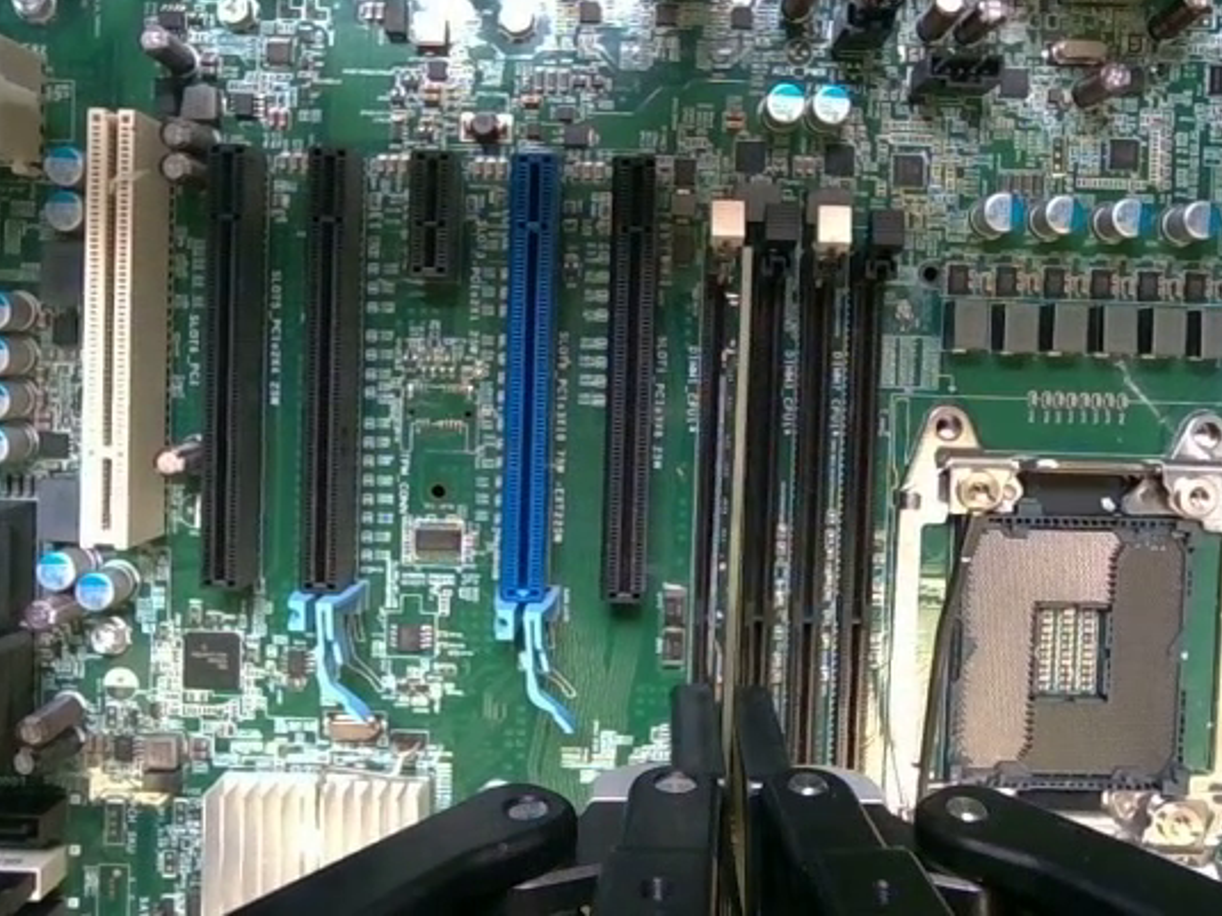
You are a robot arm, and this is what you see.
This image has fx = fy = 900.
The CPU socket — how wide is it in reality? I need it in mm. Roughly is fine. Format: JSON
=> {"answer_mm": 52}
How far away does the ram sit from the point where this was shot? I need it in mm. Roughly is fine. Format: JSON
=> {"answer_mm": 190}
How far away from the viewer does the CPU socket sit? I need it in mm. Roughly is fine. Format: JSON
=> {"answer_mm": 192}
